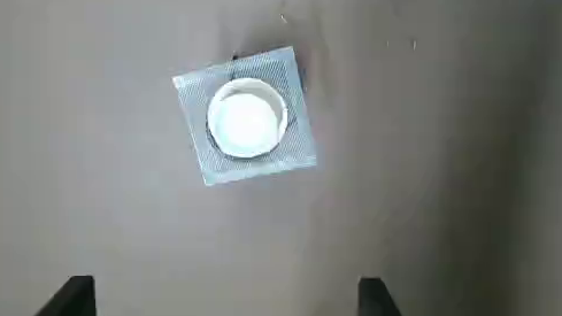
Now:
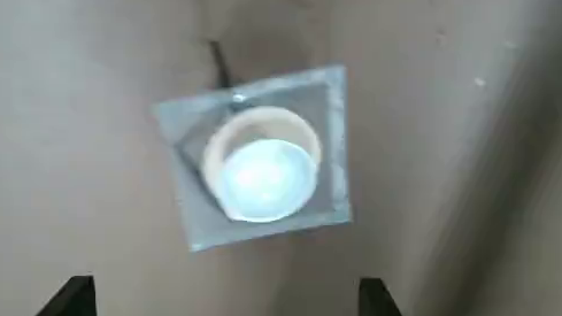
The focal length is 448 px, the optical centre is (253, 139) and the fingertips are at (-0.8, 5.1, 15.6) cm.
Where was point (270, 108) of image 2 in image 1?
[248, 79]
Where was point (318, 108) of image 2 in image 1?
[282, 80]
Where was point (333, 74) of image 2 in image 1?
[288, 52]
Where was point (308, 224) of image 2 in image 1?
[284, 166]
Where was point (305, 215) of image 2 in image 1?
[279, 157]
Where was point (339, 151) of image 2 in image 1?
[301, 111]
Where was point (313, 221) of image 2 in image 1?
[288, 163]
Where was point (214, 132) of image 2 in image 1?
[211, 95]
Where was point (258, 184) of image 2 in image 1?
[239, 129]
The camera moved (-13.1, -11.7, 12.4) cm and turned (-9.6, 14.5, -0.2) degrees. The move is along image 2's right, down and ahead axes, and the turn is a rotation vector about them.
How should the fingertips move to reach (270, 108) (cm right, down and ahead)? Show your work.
Match in image 1: (248, 79)
Lens distortion: small
Corrected for the turn = (248, 79) rotated by (9.6, -14.5, 0.2) degrees = (129, -4)
Disparity in x = 129 − 270 = -141 px
Pixels from centre = 129 − 253 = -124 px
Depth = (focal length × move right − pixels from centre × move ahead) ÷ disparity = (448 × (-13.1) − (-124) × 12.4) ÷ (-141) = (-5868.8 − (-1537.6)) ÷ (-141) = -4331.2 ÷ (-141) = 30.7 cm
Right of the camera = (x − centre x) × depth ÷ focal length = (270 − 253) × 30.7 ÷ 448 = 1.2 cm
Down from the camera = (y − centre y) × depth ÷ focal length = (108 − 139) × 30.7 ÷ 448 = -2.1 cm
Offset = (right, down, depth) − fingertips = (1.2, -2.1, 30.7) − (-0.8, 5.1, 15.6) = (2.0, -7.2, 15.1) cm
Would closing now pinch that exact spot? no
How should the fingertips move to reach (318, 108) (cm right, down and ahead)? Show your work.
Match in image 1: (282, 80)
Lens distortion: small
Corrected for the turn = (282, 80) rotated by (9.6, -14.5, 0.2) degrees = (167, -1)
Disparity in x = 167 − 318 = -151 px
Pixels from centre = 167 − 253 = -86 px
Depth = (focal length × move right − pixels from centre × move ahead) ÷ disparity = (448 × (-13.1) − (-86) × 12.4) ÷ (-151) = (-5868.8 − (-1066.4)) ÷ (-151) = -4802.4 ÷ (-151) = 31.8 cm
Right of the camera = (x − centre x) × depth ÷ focal length = (318 − 253) × 31.8 ÷ 448 = 4.6 cm
Down from the camera = (y − centre y) × depth ÷ focal length = (108 − 139) × 31.8 ÷ 448 = -2.2 cm
Offset = (right, down, depth) − fingertips = (4.6, -2.2, 31.8) − (-0.8, 5.1, 15.6) = (5.4, -7.3, 16.2) cm
Would closing now pinch that exact spot? no
